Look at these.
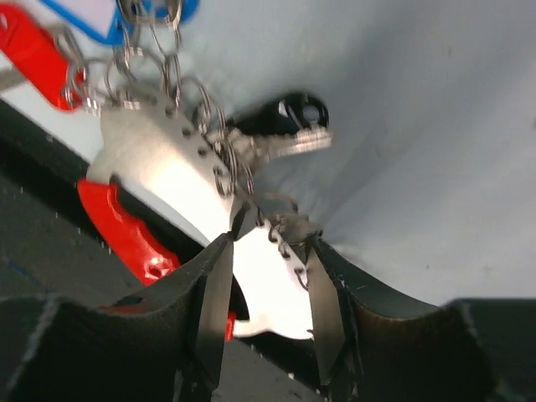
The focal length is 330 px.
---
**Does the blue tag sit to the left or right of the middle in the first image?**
left

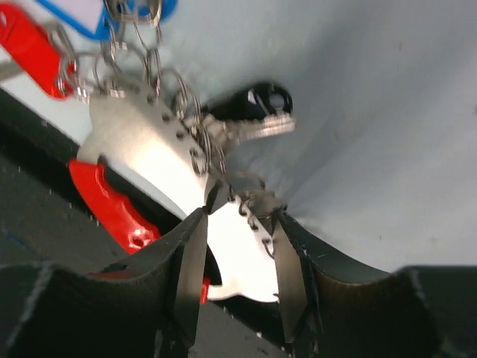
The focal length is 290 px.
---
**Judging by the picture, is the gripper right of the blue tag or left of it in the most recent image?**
right

